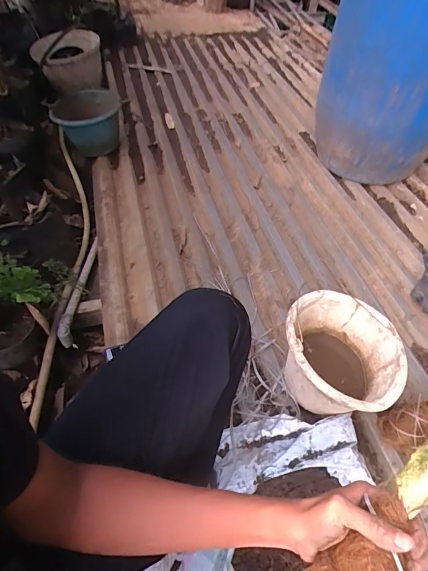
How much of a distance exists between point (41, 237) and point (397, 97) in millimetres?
1045

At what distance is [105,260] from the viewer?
1.05m

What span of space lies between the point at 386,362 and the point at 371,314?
0.10 metres

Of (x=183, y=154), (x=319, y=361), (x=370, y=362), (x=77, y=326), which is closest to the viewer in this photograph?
(x=370, y=362)

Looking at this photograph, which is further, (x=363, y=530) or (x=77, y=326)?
(x=77, y=326)

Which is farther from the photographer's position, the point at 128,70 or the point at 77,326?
the point at 128,70

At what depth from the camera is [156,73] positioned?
174.3 cm

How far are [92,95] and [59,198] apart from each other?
38.1 cm

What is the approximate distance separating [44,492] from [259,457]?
0.44 meters

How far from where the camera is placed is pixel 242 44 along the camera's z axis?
226.8 centimetres

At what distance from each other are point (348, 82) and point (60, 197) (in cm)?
102.1

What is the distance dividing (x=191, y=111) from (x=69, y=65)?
0.50 metres

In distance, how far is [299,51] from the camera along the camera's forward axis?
2204mm

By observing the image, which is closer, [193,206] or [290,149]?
[193,206]

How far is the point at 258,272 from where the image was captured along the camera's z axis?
1047 mm

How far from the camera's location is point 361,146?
48.39 inches

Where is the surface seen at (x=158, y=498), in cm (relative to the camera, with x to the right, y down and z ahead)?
(-5.7, 21.9, 38.1)

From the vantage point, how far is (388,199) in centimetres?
131.5

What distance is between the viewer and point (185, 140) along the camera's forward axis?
147.1 cm

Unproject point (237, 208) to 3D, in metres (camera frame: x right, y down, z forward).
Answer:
(0.079, -0.256, 1.228)

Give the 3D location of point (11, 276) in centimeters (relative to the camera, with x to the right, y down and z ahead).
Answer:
(-43.8, -1.9, 80.2)

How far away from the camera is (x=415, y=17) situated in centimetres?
96.7

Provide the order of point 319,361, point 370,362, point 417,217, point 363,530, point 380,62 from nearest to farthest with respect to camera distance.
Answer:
point 363,530 → point 370,362 → point 319,361 → point 380,62 → point 417,217
